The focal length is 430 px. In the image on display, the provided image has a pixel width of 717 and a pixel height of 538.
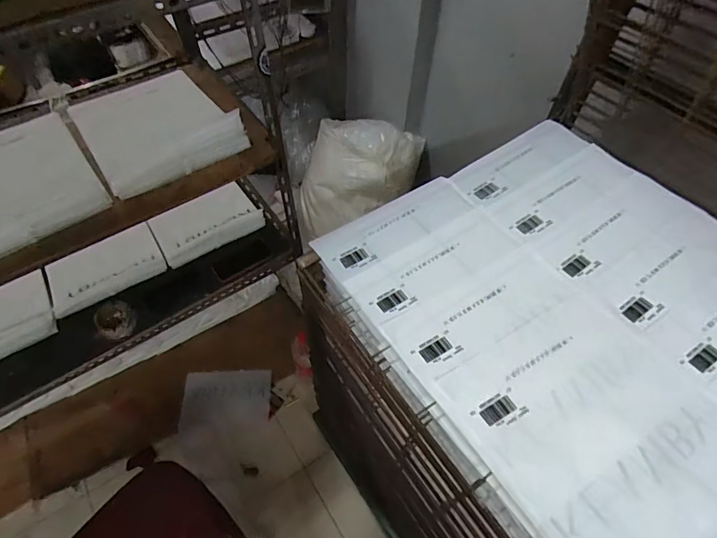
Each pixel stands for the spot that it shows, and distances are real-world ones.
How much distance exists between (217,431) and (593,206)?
1.185 m

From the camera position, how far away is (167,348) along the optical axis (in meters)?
1.418

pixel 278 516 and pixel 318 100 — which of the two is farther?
pixel 318 100

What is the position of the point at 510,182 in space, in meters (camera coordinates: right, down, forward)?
(0.282, -0.161, 0.823)

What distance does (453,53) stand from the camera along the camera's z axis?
1.354 metres

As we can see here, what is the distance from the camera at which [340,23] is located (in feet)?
5.186

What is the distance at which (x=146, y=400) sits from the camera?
1.357 meters

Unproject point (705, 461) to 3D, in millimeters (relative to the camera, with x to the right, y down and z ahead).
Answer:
(412, 229, 544)

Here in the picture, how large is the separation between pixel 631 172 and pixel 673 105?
0.130m

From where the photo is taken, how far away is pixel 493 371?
23.71 inches

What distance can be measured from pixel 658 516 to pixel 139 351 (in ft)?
4.394

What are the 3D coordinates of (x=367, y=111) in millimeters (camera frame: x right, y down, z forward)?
(29, -625, 1703)

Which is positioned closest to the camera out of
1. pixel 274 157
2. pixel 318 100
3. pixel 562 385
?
pixel 562 385

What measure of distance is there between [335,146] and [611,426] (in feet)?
3.566

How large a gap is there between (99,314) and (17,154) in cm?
43.9

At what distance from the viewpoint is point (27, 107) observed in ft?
3.562

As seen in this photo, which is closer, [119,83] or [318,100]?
[119,83]

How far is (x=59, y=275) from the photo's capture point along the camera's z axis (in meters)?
1.045

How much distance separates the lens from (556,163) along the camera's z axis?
0.840 meters

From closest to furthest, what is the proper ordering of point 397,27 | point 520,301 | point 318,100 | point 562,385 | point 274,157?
point 562,385 → point 520,301 → point 274,157 → point 397,27 → point 318,100

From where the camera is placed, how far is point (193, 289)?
3.812ft

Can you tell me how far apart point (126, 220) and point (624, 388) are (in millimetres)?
943

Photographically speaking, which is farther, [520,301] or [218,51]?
[218,51]
